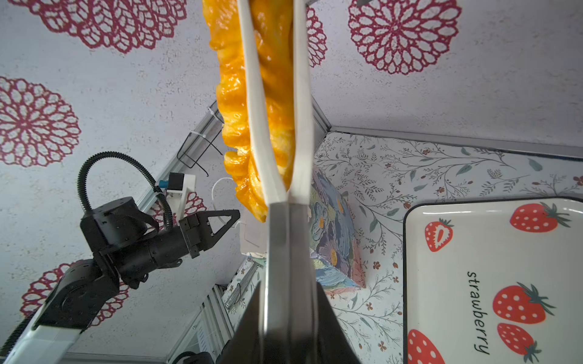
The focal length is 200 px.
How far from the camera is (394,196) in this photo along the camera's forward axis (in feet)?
1.69

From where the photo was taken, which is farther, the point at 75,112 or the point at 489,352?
the point at 75,112

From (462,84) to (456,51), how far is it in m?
0.07

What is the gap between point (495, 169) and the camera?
16.15 inches

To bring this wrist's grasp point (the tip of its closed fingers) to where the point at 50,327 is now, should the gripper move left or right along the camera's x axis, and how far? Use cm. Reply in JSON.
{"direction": "left", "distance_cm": 30.6}

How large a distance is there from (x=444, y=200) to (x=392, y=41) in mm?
338

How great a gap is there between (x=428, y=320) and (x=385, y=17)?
1.759ft

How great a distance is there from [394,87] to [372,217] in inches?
12.39

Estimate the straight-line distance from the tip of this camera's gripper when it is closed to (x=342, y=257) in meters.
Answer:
0.33

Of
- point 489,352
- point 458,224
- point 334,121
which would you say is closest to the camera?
point 489,352

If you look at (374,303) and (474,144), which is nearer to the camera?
(374,303)

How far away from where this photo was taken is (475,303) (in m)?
0.33

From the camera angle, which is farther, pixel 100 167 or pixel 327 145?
pixel 327 145

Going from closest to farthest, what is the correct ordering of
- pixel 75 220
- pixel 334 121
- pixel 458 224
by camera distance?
pixel 458 224
pixel 75 220
pixel 334 121

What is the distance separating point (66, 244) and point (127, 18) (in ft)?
1.77

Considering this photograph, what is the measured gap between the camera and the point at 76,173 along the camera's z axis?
488 mm

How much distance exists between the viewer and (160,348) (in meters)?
0.70

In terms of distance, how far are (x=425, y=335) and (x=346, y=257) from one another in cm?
16.9

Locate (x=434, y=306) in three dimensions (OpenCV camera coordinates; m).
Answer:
(0.256, 0.215, 0.359)

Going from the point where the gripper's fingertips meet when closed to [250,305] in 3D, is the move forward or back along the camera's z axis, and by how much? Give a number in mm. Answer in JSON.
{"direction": "back", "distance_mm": 17}

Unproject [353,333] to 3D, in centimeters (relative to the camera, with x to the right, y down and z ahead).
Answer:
(13.2, 30.1, 41.6)

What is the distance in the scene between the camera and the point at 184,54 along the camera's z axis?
553mm

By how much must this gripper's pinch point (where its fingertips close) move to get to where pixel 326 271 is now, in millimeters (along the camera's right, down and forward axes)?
(69, 111, 278)

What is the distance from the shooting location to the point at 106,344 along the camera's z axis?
0.61m

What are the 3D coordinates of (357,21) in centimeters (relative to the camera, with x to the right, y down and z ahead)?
(14.7, -31.6, 44.1)

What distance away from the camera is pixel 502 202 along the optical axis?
0.37 meters

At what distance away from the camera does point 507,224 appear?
35.5 centimetres
